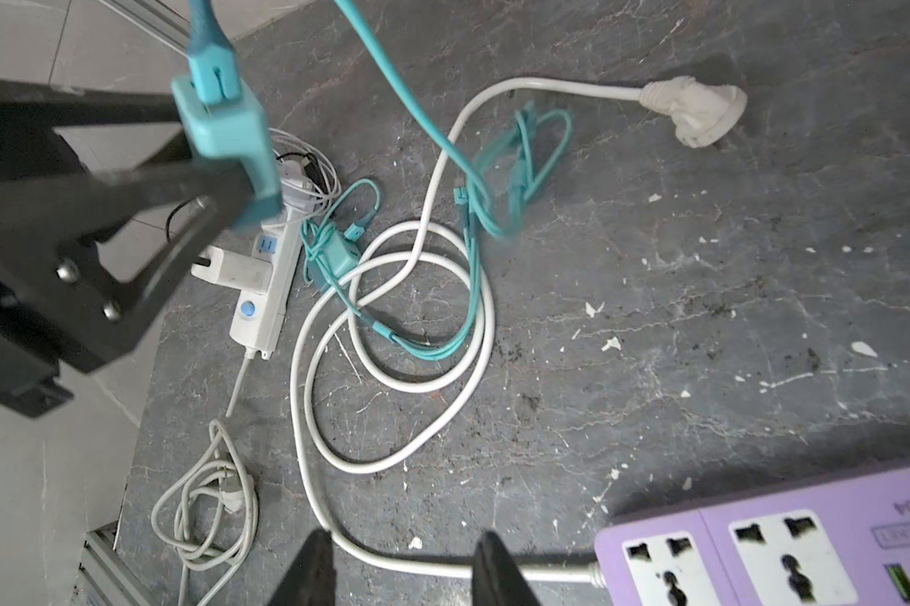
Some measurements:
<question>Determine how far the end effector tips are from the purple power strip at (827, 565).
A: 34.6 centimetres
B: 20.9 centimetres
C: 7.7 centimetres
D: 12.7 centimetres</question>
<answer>B</answer>
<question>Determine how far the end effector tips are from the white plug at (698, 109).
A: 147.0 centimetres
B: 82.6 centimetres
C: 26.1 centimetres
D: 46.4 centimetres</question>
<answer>C</answer>
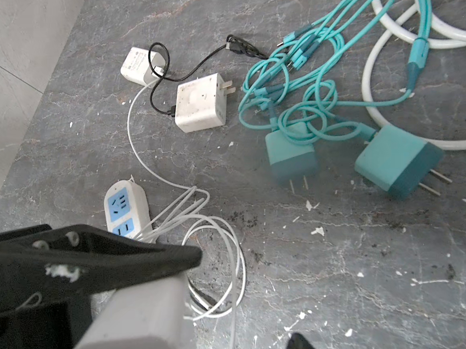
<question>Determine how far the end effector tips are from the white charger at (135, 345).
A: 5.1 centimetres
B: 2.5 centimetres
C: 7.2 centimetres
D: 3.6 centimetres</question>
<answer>D</answer>
